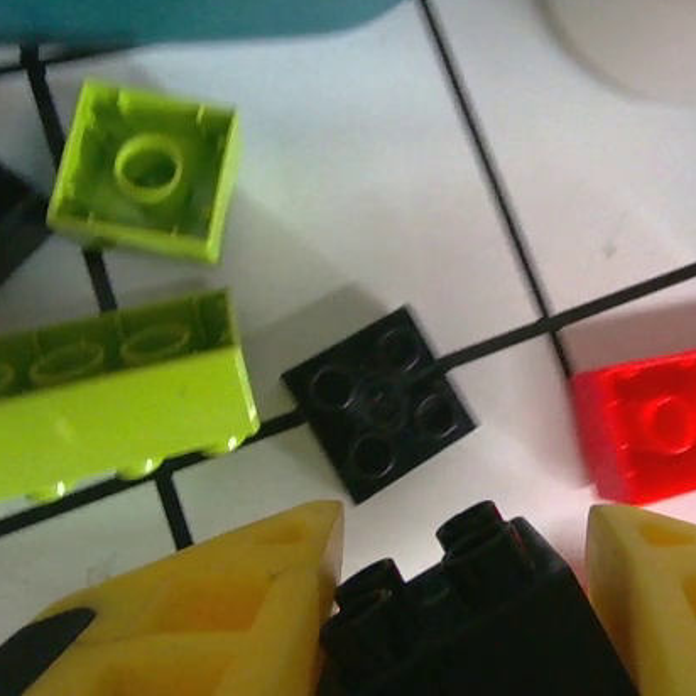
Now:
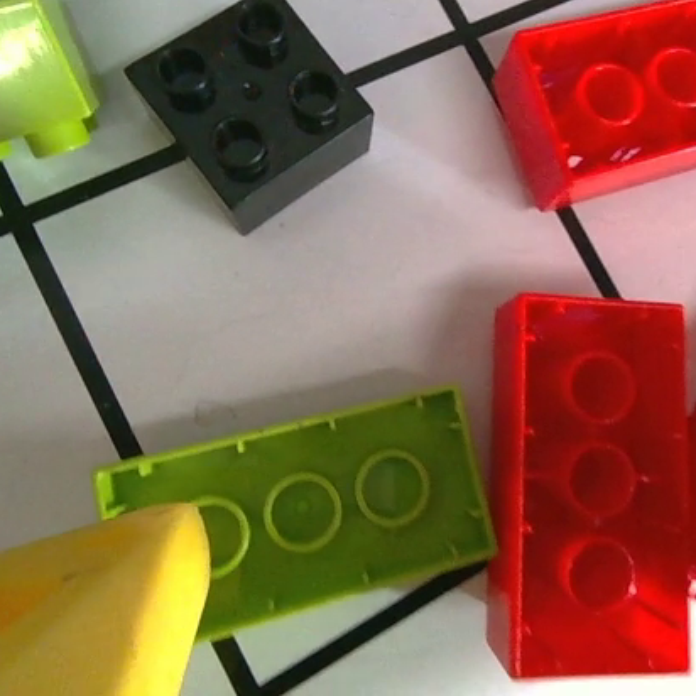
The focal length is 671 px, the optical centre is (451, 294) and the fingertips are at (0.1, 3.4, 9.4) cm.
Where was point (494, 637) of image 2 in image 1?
out of view
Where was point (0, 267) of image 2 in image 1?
[141, 512]
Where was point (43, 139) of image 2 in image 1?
[213, 447]
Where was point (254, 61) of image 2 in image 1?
[387, 375]
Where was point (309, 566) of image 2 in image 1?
out of view
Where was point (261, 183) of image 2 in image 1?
[383, 487]
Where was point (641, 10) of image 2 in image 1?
out of view
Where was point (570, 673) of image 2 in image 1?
out of view
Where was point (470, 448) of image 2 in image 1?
out of view
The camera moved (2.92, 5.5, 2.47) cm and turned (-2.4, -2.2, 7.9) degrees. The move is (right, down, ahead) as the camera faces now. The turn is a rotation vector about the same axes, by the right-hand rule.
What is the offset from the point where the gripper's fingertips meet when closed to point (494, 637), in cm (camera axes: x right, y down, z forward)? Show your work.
In image 1: out of view, so can't triangulate
Depth ≈ 12.1 cm
Right of the camera = (x - centre x) · depth / focal length = (494 - 451) · 12.1 / 671 = 0.8 cm
Down from the camera = (y - centre y) · depth / focal length = (637 - 294) · 12.1 / 671 = 6.2 cm
Offset = (right, down, depth) - fingertips = (0.8, 6.2, 12.1) - (0.1, 3.4, 9.4) = (0.7, 2.8, 2.7) cm
Between the fingers? no
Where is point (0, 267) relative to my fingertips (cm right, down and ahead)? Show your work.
In image 1: (141, 512)
Lens distortion: small
Corrected for the turn = (141, 512) rotated by (2.4, 2.2, -7.9) degrees = (205, 516)
Parallax in y = 516 - 267 = 249 px
Pixels from centre = 516 - 294 = 222 px
Depth = (focal length · move down - pixels from centre · move ahead) / parallax = (671 · 5.5 - 222 · 2.47) / 249 = (3690.5 - 548.34) / 249 = 3142.16 / 249 = 12.6 cm
Right of the camera = (x - centre x) · depth / focal length = (0 - 451) · 12.6 / 671 = -8.5 cm
Down from the camera = (y - centre y) · depth / focal length = (267 - 294) · 12.6 / 671 = -0.5 cm
Offset = (right, down, depth) - fingertips = (-8.5, -0.5, 12.6) - (0.1, 3.4, 9.4) = (-8.6, -3.9, 3.2) cm
Between the fingers? no
